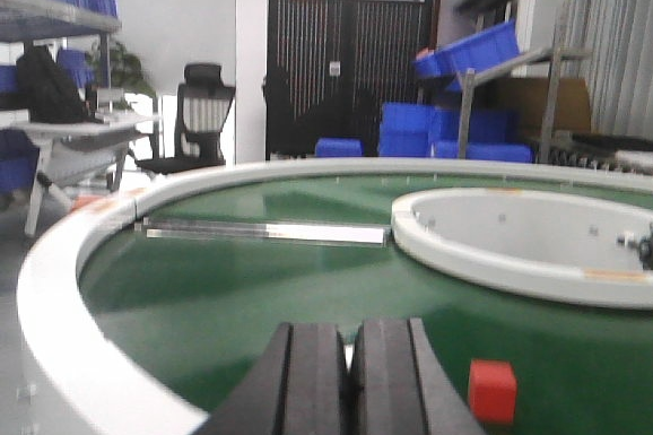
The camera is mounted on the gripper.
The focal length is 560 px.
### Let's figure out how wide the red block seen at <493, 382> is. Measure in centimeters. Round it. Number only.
4

